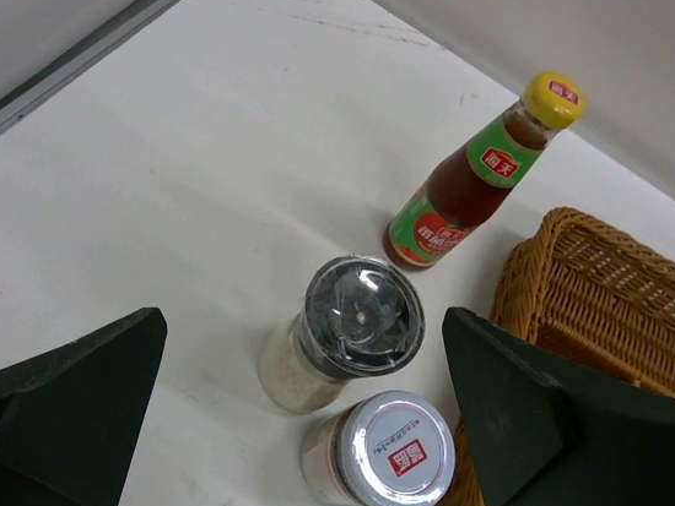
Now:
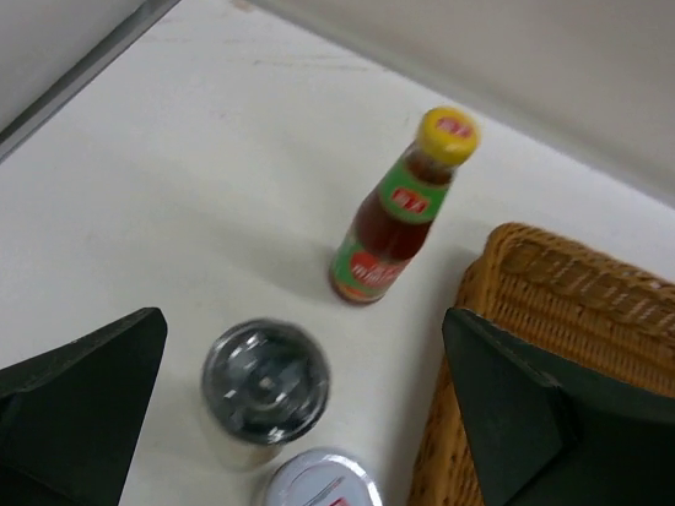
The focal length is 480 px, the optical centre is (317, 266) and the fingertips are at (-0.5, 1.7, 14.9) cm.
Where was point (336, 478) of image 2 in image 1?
[413, 420]
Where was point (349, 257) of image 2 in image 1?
[414, 219]
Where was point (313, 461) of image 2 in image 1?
[391, 401]
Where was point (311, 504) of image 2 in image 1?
[389, 441]
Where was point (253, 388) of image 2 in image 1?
[351, 320]
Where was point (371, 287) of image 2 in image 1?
[431, 251]
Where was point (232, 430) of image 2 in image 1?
[330, 356]
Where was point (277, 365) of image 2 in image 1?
[376, 300]
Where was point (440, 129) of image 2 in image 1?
[551, 91]
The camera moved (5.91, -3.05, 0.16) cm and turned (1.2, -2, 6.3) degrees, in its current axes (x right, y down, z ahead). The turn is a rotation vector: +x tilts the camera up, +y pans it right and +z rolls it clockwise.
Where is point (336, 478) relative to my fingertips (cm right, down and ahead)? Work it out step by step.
Same point in image 1: (413, 420)
Lens distortion: small
Corrected for the turn = (413, 420) rotated by (-1.2, 2, -6.3) degrees = (448, 420)
Parallax in x = 448 − 336 = 112 px
Pixels from centre = 448 − 317 = 131 px
Depth = (focal length × move right − pixels from centre × move ahead) ÷ parallax = (480 × 5.91 − 131 × 0.16) ÷ 112 = (2836.8 − 20.96) ÷ 112 = 2815.84 ÷ 112 = 25.1 cm
Right of the camera = (x − centre x) × depth ÷ focal length = (336 − 317) × 25.1 ÷ 480 = 1.0 cm
Down from the camera = (y − centre y) × depth ÷ focal length = (478 − 266) × 25.1 ÷ 480 = 11.1 cm
Offset = (right, down, depth) − fingertips = (1.0, 11.1, 25.1) − (-0.5, 1.7, 14.9) = (1.5, 9.4, 10.2) cm
Would closing now pinch that exact spot? no
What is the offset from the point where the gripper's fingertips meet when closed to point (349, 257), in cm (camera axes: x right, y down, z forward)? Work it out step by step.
Same point in image 1: (414, 219)
Lens distortion: small
Corrected for the turn = (414, 219) rotated by (-1.2, 2, -6.3) degrees = (426, 217)
Parallax in x = 426 − 349 = 77 px
Pixels from centre = 426 − 317 = 109 px
Depth = (focal length × move right − pixels from centre × move ahead) ÷ parallax = (480 × 5.91 − 109 × 0.16) ÷ 77 = (2836.8 − 17.44) ÷ 77 = 2819.36 ÷ 77 = 36.6 cm
Right of the camera = (x − centre x) × depth ÷ focal length = (349 − 317) × 36.6 ÷ 480 = 2.4 cm
Down from the camera = (y − centre y) × depth ÷ focal length = (257 − 266) × 36.6 ÷ 480 = -0.7 cm
Offset = (right, down, depth) − fingertips = (2.4, -0.7, 36.6) − (-0.5, 1.7, 14.9) = (2.9, -2.4, 21.7) cm
Would closing now pinch that exact spot? no
